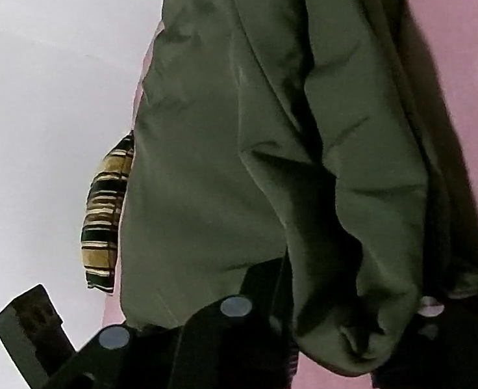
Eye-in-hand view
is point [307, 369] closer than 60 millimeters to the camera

No

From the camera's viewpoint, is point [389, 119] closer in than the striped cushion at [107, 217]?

Yes

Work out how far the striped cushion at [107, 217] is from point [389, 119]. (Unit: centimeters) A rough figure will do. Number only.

98

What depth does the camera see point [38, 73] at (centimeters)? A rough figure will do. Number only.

130

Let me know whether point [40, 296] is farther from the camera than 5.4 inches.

Yes

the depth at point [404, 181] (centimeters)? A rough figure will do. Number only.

10

